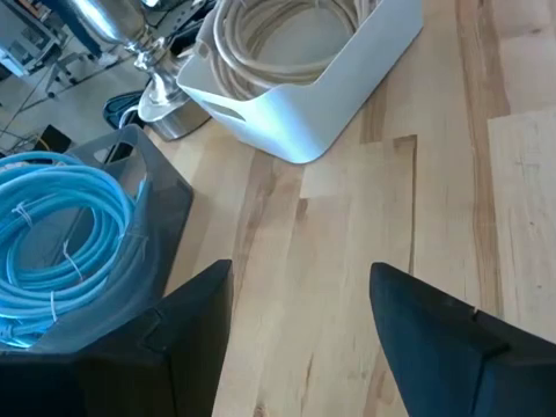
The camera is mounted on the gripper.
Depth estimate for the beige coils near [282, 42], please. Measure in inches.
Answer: The camera is 14.8 inches from the beige coils near [282, 42].
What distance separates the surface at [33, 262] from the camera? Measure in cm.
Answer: 32.2 centimeters or so.
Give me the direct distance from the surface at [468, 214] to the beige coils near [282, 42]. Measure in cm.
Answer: Roughly 25.5 centimeters.
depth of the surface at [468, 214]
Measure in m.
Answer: Depth: 0.219 meters.
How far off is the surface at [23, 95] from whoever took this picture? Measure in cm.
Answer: Approximately 362.8 centimeters.
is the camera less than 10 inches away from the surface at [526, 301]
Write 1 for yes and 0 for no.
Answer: 1
